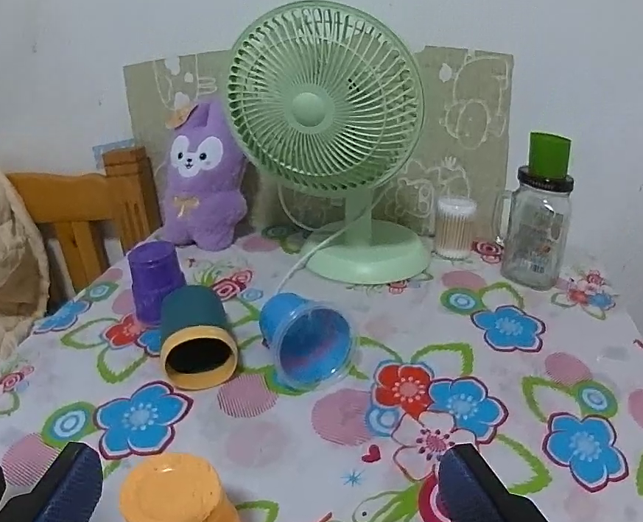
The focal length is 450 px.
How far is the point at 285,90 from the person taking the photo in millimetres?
436

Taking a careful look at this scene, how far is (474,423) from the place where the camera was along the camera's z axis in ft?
1.095

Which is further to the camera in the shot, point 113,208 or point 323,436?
point 113,208

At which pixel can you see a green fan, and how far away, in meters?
[324, 129], 0.439 meters

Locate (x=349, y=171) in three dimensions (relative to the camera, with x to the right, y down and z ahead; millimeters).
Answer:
(30, -94, 471)

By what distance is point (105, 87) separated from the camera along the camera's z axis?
682 mm

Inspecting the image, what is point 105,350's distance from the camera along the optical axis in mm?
430

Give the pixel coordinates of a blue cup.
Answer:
(304, 339)

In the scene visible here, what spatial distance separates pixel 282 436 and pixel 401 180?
44.8cm

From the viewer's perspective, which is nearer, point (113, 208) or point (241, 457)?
point (241, 457)

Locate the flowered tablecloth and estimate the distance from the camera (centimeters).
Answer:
[494,409], 34.6 centimeters

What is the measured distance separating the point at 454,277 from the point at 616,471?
0.321 meters

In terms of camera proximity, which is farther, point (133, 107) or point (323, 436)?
point (133, 107)

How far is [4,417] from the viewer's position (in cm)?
33.1

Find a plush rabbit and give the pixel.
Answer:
(203, 185)

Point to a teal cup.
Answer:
(195, 342)

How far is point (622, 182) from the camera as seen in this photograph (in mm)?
580

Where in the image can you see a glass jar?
(536,236)

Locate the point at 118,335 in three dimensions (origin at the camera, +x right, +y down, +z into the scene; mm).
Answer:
(-222, 78, 459)

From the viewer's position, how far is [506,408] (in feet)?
1.141

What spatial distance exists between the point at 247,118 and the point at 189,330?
9.57 inches

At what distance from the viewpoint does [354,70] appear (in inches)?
16.36

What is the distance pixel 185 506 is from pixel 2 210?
2.590ft
